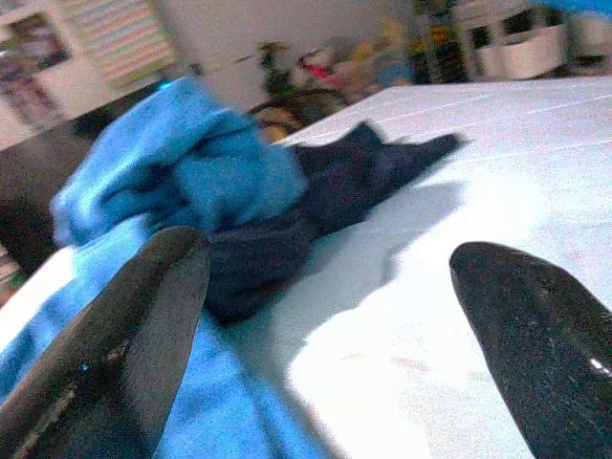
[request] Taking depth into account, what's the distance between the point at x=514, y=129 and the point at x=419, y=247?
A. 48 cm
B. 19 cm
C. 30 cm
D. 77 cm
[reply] B
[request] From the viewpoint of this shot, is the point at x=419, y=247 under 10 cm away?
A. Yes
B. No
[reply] B
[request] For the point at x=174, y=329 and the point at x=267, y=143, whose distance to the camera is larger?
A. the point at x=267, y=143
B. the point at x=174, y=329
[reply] A
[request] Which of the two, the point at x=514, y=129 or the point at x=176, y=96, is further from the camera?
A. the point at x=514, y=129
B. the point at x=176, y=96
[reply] A
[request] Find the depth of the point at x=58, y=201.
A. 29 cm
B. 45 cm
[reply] A
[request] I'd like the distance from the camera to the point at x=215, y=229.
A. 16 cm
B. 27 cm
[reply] B
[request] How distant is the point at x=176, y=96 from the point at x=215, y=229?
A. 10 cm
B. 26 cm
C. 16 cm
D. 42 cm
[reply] A
